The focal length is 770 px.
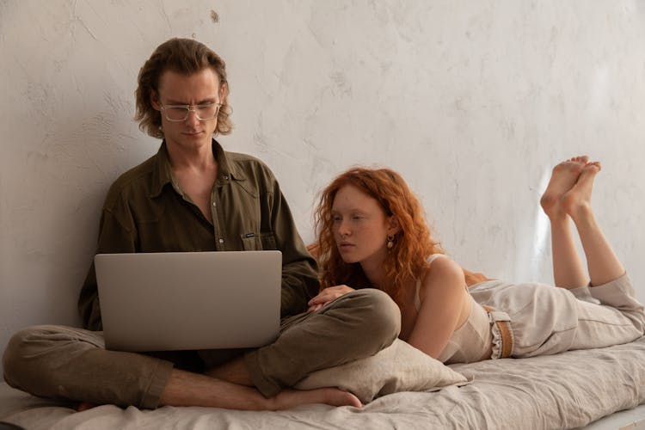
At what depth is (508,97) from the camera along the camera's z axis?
3584 millimetres

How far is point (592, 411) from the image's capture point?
1.97m

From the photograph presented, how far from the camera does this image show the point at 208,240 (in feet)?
7.33

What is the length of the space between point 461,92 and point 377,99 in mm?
513

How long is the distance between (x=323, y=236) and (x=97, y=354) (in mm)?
917

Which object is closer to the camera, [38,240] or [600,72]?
[38,240]

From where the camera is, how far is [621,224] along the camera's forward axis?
4.19 m

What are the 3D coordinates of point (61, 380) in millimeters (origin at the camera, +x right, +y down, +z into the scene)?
(-582, 369, 1712)

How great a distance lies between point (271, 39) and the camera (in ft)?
8.81

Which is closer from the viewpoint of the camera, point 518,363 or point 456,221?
point 518,363

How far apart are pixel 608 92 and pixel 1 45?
316cm

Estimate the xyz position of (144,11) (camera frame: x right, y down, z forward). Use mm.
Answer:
(-548, -624, 2355)

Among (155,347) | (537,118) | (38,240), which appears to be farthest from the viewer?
(537,118)

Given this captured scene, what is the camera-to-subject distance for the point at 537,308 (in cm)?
248

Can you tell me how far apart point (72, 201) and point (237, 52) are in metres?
0.76

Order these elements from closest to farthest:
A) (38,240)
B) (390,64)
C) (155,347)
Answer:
(155,347), (38,240), (390,64)

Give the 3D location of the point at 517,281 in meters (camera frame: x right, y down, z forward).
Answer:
(0.93, 0.32, 3.65)

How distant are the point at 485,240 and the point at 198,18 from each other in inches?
66.8

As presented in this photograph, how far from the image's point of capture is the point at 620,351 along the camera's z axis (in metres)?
2.36

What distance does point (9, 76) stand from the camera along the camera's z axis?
212cm

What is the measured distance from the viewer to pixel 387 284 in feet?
7.39

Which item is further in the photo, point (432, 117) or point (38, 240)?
point (432, 117)

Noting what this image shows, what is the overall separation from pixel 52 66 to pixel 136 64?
0.26 metres
